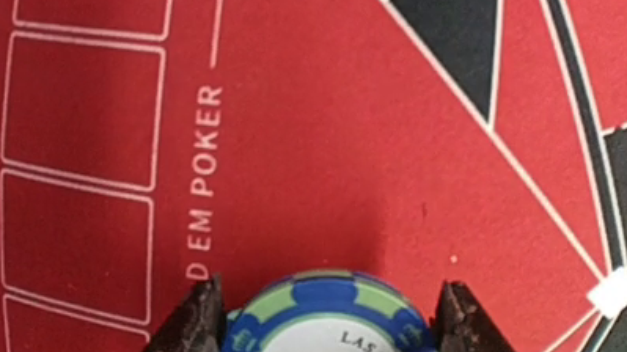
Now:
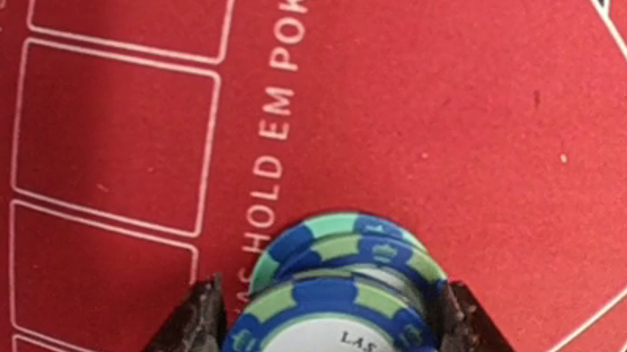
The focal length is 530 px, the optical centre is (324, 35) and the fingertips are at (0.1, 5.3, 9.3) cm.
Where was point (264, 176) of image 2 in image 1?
[195, 279]
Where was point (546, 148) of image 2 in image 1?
[436, 251]
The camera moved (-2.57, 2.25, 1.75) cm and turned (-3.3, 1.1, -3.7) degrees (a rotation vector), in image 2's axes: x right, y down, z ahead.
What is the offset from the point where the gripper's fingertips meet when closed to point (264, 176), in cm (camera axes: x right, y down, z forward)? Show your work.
In image 1: (195, 279)
Lens distortion: too large to triangulate
Depth ≈ 10.4 cm
Right of the camera = (x − centre x) × depth ÷ focal length = (264 − 324) × 10.4 ÷ 530 = -1.2 cm
Down from the camera = (y − centre y) × depth ÷ focal length = (176 − 35) × 10.4 ÷ 530 = 2.8 cm
Offset = (right, down, depth) − fingertips = (-1.2, 2.8, 10.4) − (0.1, 5.3, 9.3) = (-1.3, -2.5, 1.1) cm
Between the fingers? no
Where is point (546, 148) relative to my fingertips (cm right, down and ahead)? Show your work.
In image 1: (436, 251)
Lens distortion: significant, but it mostly cancels in the depth
Without the rotation = (436, 251) rotated by (3.3, -1.1, 3.7) degrees = (410, 222)
Shift in x = 410 − 546 = -136 px
Pixels from centre = 410 − 324 = 86 px
Depth = (focal length × move right − pixels from centre × move ahead) ÷ shift = (530 × (-2.57) − 86 × 1.75) ÷ (-136) = (-1362.1 − 150.5) ÷ (-136) = -1512.6 ÷ (-136) = 11.1 cm
Right of the camera ≈ 5.0 cm
Down from the camera ≈ 2.5 cm
Offset = (right, down, depth) − fingertips = (5.0, 2.5, 11.1) − (0.1, 5.3, 9.3) = (4.9, -2.8, 1.8) cm
Between the fingers? no
